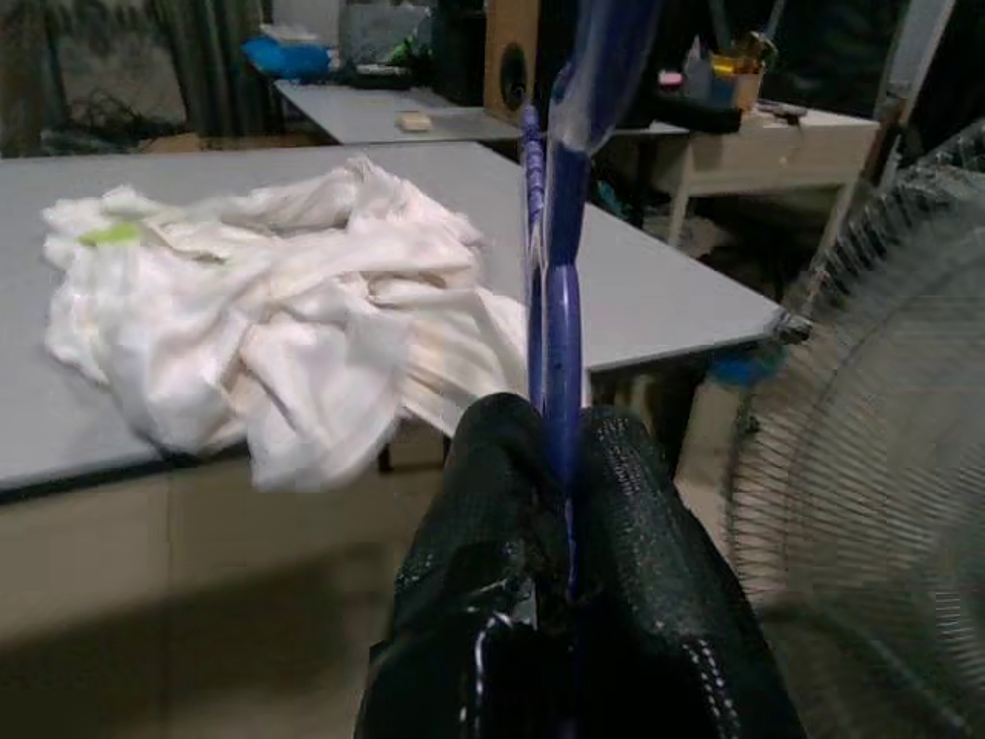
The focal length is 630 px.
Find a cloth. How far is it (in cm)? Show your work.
Location: (296, 316)
Edges: (58, 358), (513, 301)
Span in pixels = sqrt((513 - 58)^2 + (358 - 301)^2) = 459 px
True span: about 28.5 cm
Depth = focal length * true span / span in pixels = 630 * 28.5 / 459 = 39.1 cm
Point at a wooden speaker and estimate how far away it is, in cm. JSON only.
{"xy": [514, 83], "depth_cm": 113.9}
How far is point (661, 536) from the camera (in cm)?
6.4
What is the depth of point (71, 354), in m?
0.39
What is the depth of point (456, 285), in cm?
45.1
